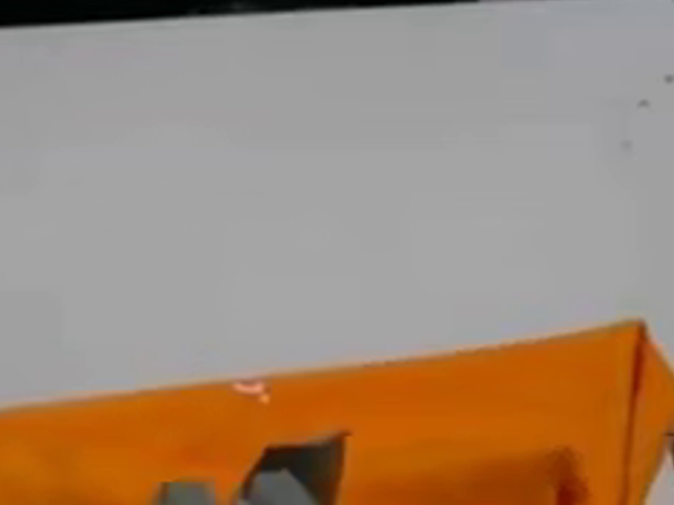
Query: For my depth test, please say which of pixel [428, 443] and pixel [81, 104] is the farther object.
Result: Pixel [81, 104] is more distant.
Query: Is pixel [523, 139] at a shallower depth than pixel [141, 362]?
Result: No.
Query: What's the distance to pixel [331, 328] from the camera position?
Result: 42.1 centimetres.
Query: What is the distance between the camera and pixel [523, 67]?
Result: Its depth is about 58.0 centimetres.
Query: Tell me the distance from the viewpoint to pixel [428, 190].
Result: 49.2 centimetres or so.
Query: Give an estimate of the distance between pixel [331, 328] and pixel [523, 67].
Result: My estimate is 24.9 centimetres.
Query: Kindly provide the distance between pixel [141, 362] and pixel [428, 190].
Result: 16.7 centimetres
